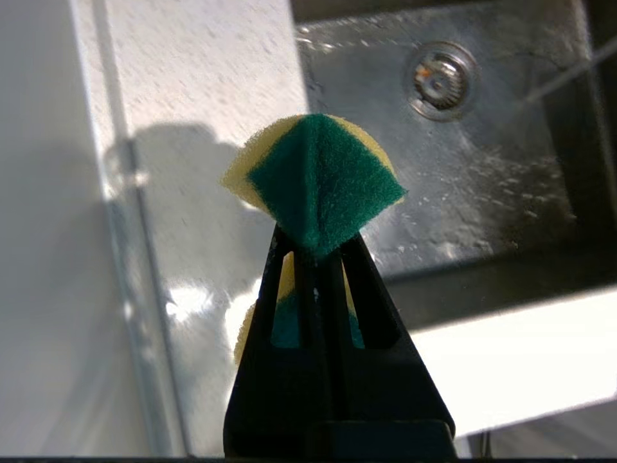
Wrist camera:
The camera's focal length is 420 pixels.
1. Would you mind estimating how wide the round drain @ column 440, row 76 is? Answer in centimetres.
It's about 11.0 centimeters across.
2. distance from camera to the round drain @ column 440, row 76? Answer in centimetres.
Its depth is about 63.0 centimeters.
